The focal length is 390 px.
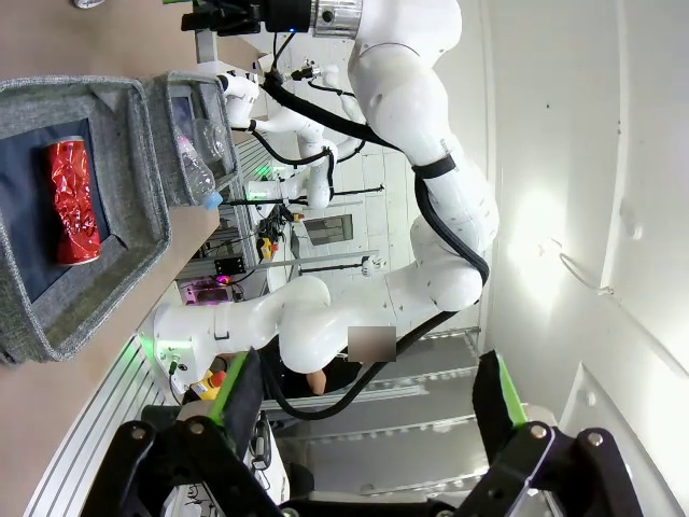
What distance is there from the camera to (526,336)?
3055mm

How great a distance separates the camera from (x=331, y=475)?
2895mm

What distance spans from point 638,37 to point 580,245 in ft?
4.477

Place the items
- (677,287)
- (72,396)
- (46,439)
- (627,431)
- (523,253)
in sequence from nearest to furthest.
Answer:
(46,439) → (72,396) → (677,287) → (627,431) → (523,253)

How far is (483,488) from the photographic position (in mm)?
73

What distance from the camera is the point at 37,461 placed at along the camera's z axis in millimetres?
247

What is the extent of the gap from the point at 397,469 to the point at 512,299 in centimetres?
177.7

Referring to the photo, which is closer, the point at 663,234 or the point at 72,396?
the point at 72,396

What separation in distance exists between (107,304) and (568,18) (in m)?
2.760

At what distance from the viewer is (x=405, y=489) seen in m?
2.710

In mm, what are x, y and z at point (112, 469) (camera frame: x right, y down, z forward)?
(-59, 51, 75)

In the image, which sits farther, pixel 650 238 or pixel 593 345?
pixel 593 345

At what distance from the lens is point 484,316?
3986mm

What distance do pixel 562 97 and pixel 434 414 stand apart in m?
2.842

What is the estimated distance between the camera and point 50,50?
0.293 meters

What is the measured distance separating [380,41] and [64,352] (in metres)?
0.448

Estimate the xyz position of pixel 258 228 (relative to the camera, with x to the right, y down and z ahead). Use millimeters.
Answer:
(-468, -189, 2007)

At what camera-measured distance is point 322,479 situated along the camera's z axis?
2868 millimetres

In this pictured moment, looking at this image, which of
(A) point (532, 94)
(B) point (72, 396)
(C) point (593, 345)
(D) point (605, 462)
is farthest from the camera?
(A) point (532, 94)

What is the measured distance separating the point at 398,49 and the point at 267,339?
24.74 inches

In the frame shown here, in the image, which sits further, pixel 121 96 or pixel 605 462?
pixel 121 96

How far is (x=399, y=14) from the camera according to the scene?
1.252 ft

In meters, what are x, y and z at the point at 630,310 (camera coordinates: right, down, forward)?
(1.564, 0.253, 1.764)
